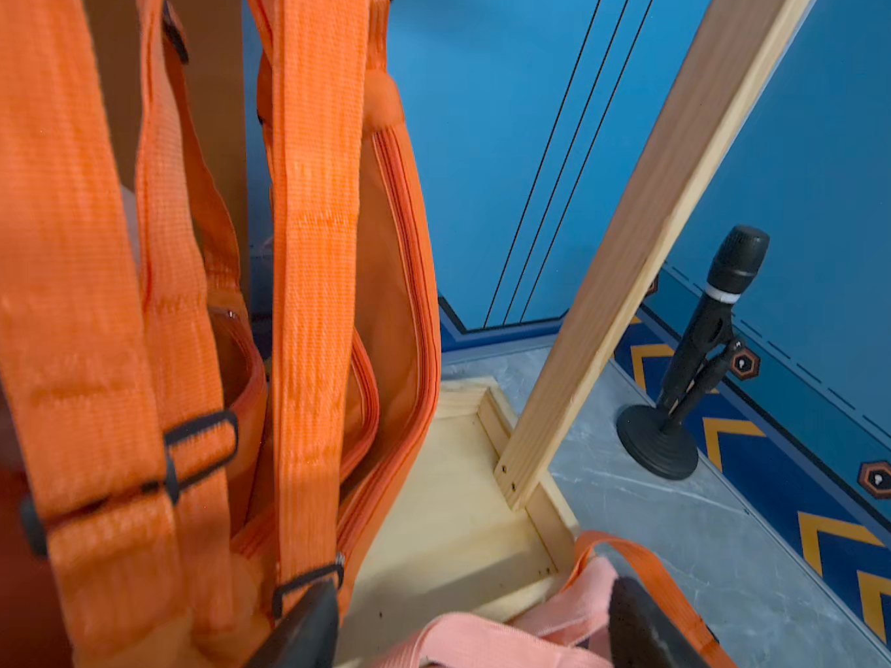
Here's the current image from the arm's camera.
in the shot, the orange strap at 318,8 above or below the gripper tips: above
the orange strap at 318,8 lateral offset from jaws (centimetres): left: 4.9
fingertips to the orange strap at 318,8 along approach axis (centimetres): 10.5
